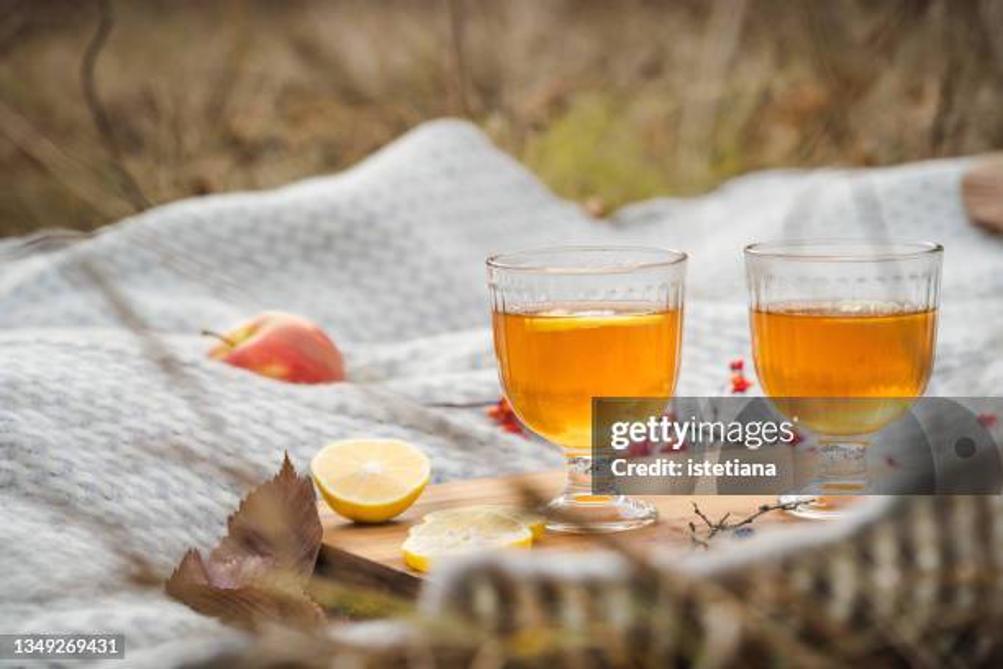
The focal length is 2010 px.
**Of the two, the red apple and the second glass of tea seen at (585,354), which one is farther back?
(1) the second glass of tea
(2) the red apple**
2

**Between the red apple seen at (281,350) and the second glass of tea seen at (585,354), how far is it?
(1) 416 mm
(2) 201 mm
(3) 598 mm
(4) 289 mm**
1

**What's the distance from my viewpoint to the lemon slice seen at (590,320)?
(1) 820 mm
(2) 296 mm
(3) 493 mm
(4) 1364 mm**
1

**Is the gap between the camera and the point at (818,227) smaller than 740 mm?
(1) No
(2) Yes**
1

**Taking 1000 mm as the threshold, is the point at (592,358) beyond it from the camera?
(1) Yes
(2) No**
2

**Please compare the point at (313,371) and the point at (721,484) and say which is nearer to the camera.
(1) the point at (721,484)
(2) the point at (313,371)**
1

